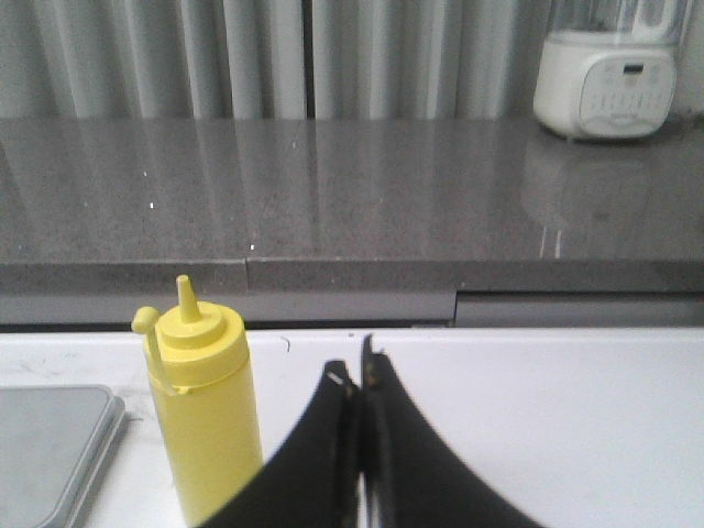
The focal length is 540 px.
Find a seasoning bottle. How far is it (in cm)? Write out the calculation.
Location: (202, 413)
Edge pixels: (156, 409), (251, 383)
Size in the image = sqrt((251 - 156)^2 + (409 - 383)^2) = 98 px
Real size ≈ 5.8 cm
Distance = focal length * real size / size in the image = 540 * 5.8 / 98 = 32.0 cm
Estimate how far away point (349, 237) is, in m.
0.612
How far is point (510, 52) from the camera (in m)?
1.069
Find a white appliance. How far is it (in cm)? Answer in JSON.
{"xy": [604, 76], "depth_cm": 86.8}
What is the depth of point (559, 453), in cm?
45.5
